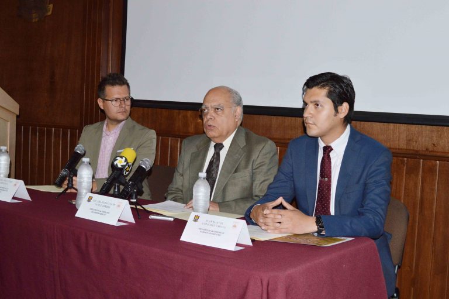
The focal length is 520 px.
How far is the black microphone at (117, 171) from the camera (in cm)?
242.6
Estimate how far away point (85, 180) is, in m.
2.707
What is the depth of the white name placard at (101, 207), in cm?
232.8
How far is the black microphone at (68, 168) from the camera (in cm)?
281.4
